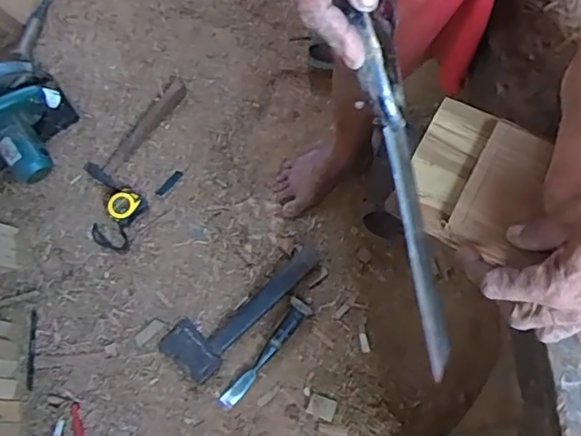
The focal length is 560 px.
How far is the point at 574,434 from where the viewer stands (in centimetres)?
41.5

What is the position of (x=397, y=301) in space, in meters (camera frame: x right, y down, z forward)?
(0.203, 0.158, 1.066)

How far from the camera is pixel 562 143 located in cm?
44.1

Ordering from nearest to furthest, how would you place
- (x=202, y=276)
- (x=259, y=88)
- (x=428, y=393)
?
(x=428, y=393) < (x=202, y=276) < (x=259, y=88)

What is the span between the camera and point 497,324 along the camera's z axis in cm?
99.5

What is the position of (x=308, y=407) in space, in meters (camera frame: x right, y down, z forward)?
(0.033, 0.340, 1.008)

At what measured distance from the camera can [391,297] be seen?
1.07 metres

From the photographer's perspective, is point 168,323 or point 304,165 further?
point 304,165

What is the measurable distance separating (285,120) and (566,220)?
92.0 centimetres

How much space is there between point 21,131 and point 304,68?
2.006 ft

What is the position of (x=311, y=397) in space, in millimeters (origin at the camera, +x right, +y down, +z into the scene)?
(38, 325, 1016)

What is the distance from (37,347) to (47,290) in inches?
4.31

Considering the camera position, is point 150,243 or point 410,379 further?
point 150,243

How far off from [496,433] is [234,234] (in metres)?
0.68

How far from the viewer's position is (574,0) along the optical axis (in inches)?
21.55

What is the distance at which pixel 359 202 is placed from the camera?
45.16 inches

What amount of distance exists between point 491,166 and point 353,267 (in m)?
0.66

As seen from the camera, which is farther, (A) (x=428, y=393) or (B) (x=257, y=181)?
(B) (x=257, y=181)

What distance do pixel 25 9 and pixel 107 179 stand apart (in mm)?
577

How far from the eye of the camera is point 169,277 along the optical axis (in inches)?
43.01

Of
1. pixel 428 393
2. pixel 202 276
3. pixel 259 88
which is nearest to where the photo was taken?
pixel 428 393

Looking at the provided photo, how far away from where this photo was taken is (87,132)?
3.996 feet

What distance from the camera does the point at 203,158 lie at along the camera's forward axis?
1195 mm
